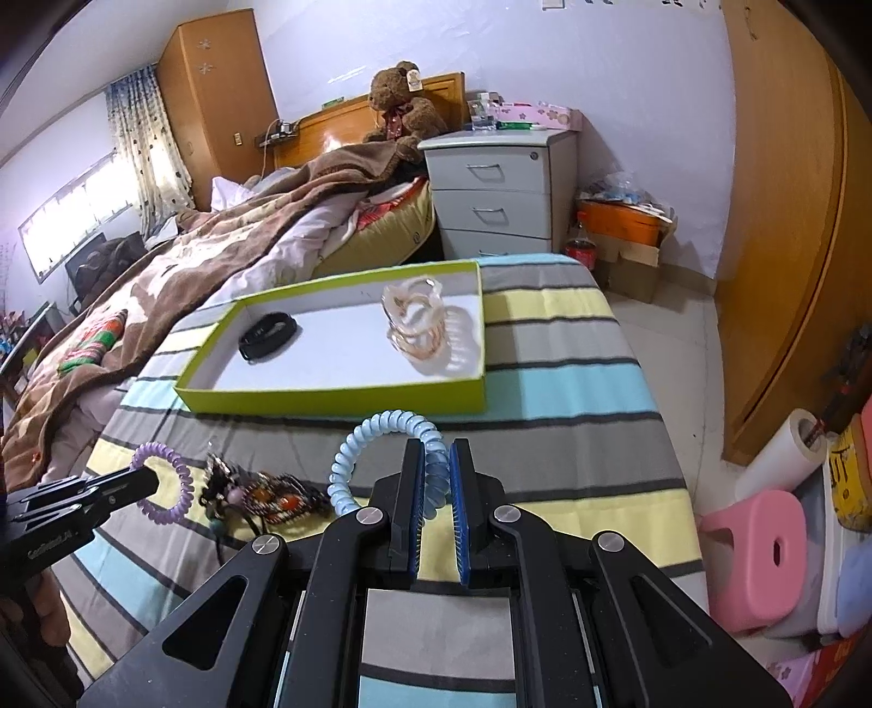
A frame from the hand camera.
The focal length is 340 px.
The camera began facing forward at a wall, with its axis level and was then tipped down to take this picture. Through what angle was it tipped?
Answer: 42 deg
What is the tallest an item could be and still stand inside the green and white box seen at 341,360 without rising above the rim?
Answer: 3.1 cm
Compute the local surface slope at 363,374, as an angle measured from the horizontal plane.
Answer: 1 deg
